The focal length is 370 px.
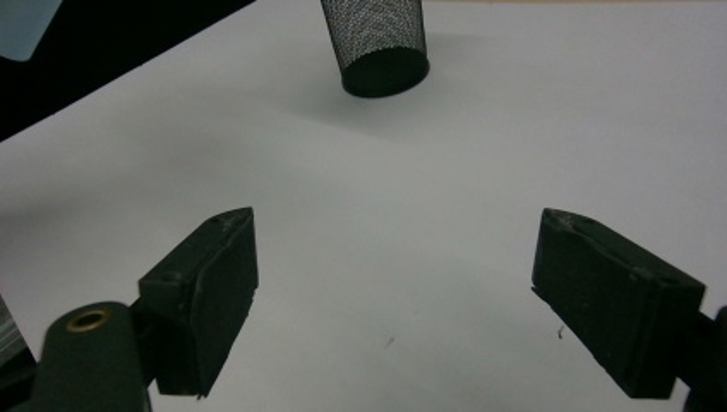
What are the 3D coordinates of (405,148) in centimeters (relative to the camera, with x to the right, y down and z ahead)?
(3.1, -4.1, 27.1)

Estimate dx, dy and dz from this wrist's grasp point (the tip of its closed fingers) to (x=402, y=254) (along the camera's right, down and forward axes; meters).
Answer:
(0.013, 0.021, 0.095)

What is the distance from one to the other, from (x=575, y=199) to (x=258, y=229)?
19.3cm

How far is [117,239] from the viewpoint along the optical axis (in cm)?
27.2

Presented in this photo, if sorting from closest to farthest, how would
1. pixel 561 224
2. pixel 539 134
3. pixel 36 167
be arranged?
pixel 561 224 < pixel 539 134 < pixel 36 167

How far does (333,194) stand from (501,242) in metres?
0.112

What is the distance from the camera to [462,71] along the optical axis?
325 mm

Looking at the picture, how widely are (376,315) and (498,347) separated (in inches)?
2.28

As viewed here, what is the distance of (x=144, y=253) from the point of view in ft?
0.838

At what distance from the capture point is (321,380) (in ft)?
0.558

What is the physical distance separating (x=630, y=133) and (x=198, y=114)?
372mm

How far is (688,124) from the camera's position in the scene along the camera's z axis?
0.226 meters

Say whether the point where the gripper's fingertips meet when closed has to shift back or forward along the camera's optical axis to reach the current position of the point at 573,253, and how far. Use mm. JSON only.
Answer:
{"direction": "back", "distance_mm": 32}

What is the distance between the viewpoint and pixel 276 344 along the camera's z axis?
18.7 centimetres

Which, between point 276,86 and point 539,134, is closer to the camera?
point 539,134

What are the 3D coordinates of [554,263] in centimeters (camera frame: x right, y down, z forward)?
(4.5, 1.4, 8.7)

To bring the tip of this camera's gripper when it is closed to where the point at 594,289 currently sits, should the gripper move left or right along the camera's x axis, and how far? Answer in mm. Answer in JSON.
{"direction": "right", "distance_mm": 38}

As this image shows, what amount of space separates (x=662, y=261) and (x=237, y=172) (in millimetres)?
278

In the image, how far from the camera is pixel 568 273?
83 millimetres

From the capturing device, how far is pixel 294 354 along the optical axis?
182 millimetres

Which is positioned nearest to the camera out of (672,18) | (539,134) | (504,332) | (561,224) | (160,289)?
(160,289)

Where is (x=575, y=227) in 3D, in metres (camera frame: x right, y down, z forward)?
(0.047, 0.005, 0.083)

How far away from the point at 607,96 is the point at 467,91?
9.9cm

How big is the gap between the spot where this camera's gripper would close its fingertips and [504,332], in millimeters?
92

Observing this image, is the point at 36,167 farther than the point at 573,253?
Yes

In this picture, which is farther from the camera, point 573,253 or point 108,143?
point 108,143

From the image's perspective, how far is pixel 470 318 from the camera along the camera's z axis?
0.175 metres
